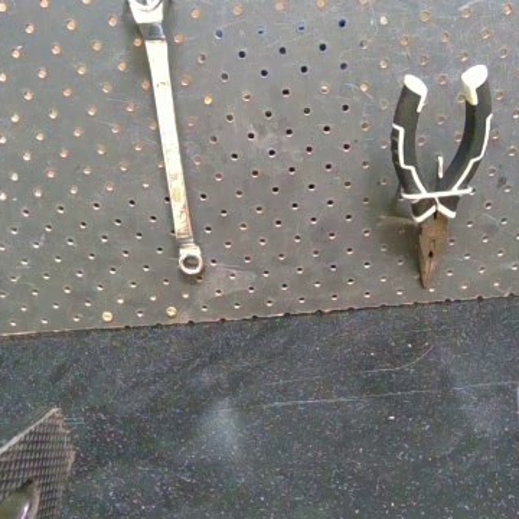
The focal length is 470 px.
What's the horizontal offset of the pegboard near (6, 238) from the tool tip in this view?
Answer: Best guess: 223 millimetres left.
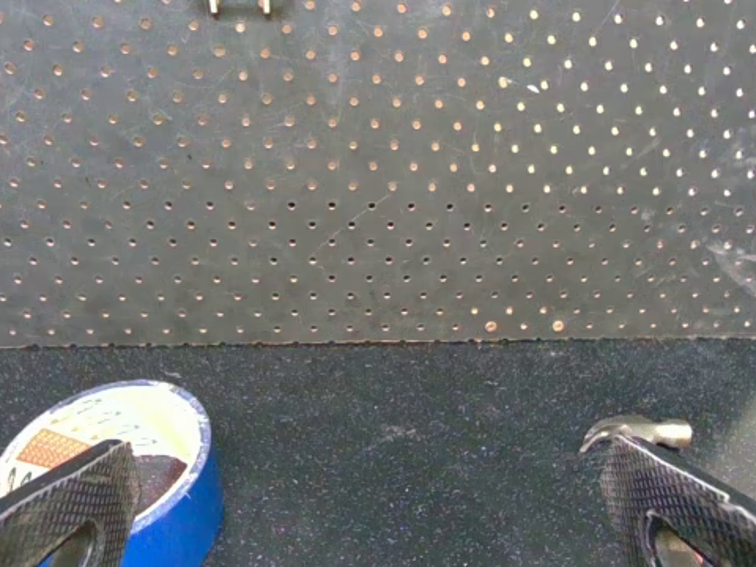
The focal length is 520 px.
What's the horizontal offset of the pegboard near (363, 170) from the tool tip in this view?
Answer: Best guess: 11 millimetres left.
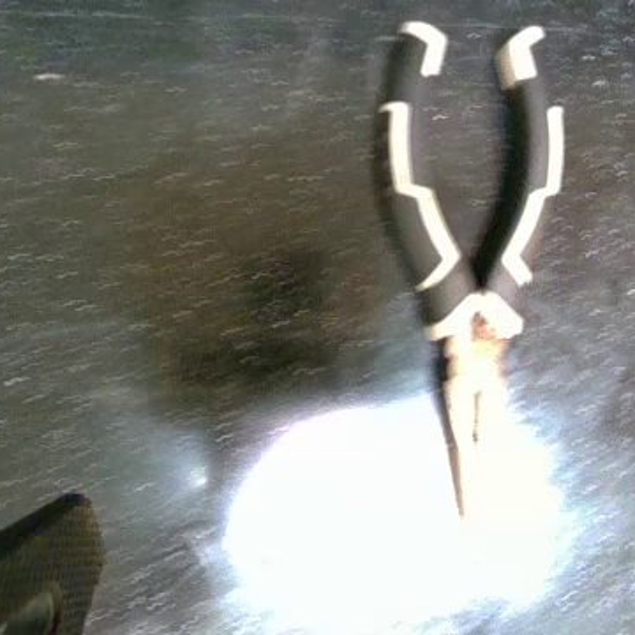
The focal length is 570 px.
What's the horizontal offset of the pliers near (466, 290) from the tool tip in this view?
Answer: Best guess: 28 millimetres right.
